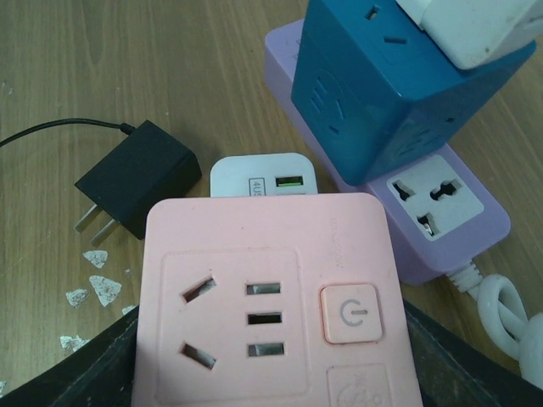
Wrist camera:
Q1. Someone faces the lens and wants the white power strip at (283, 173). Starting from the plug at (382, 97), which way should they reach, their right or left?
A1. right

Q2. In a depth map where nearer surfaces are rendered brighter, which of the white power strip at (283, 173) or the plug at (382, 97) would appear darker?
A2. the white power strip

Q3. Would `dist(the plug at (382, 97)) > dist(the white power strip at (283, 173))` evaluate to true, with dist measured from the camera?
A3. no

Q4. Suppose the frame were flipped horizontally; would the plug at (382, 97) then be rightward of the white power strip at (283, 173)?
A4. no

